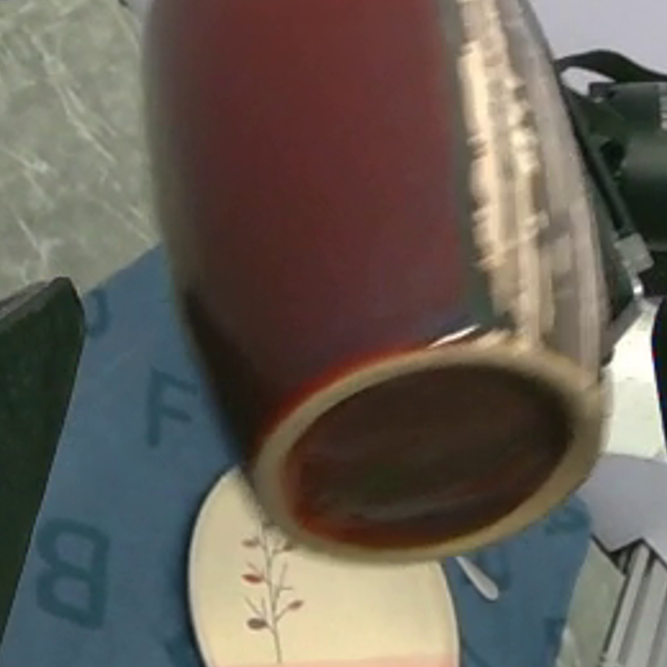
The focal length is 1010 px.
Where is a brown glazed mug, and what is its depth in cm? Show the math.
Location: (373, 193)
Opposite edges: (169, 265), (579, 171)
Apparent span = √((579 − 169)² + (265 − 171)²) = 421 px
True span ≈ 5.3 cm
Distance = focal length × true span ÷ apparent span = 1010 × 5.3 ÷ 421 = 12.7 cm
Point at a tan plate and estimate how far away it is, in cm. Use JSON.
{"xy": [329, 655], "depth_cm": 61.4}
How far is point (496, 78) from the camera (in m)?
0.126
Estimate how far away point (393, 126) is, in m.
0.121
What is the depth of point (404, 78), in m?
0.125
